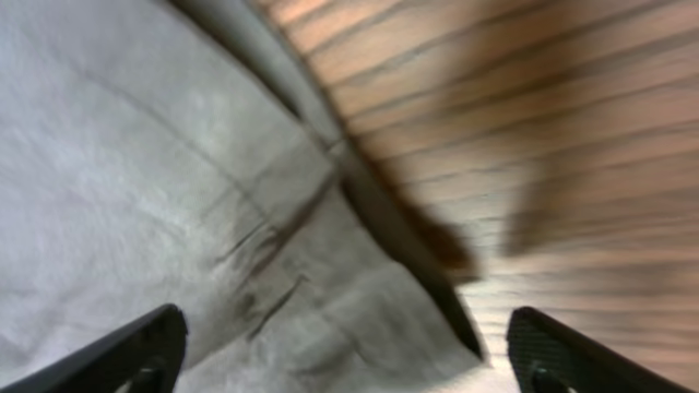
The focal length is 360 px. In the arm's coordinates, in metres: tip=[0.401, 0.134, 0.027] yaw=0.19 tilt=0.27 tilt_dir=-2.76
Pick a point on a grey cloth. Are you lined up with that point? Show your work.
Grey cloth: at (173, 203)
Going straight down, the gripper lands at: (370, 253)
Offset right in the picture: about -0.077 m
Offset up in the picture: about 0.010 m
Picture right, in the arm's axes = (cos(yaw), sin(yaw)) = (cos(0.19), sin(0.19)) = (0.982, 0.189)
Picture up, in the arm's axes = (-sin(yaw), cos(yaw)) = (-0.189, 0.982)
Move = offset right * picture right + offset up * picture up = -0.077 * (0.982, 0.189) + 0.010 * (-0.189, 0.982) = (-0.078, -0.005) m
Goal = tip + move = (0.401, 0.134) + (-0.078, -0.005) = (0.323, 0.129) m
Length of the move = sqrt((-0.078)^2 + (-0.005)^2) = 0.078 m
Lined up (within 0.02 m)? 0.078 >= 0.02, so no
